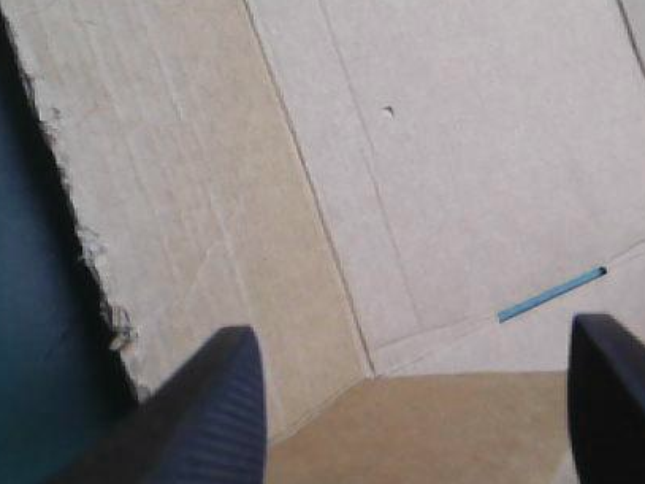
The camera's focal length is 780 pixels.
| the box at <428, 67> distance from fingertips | 0.216 meters. |
